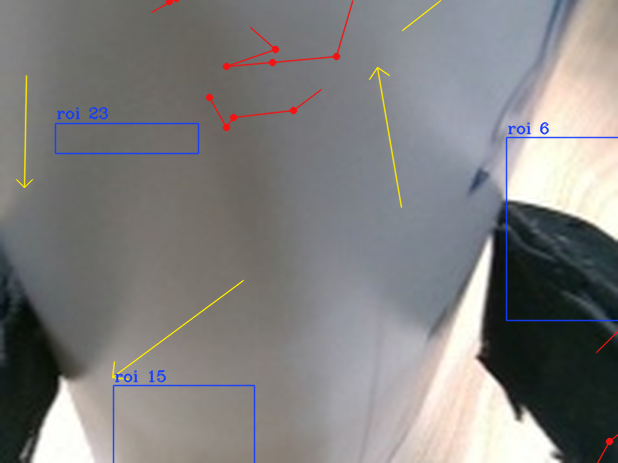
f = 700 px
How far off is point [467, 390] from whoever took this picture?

22.4 centimeters.

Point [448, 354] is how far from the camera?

23.1 centimeters.

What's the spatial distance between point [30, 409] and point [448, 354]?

17.0 centimeters.

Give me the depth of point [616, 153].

29.4 centimeters.

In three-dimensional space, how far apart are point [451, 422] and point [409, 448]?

1.6 centimeters.

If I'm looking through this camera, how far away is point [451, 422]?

21.7 centimeters.

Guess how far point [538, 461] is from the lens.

21.1 centimeters.

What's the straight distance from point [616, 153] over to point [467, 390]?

12.8 centimeters.

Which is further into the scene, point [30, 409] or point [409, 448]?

Point [409, 448].

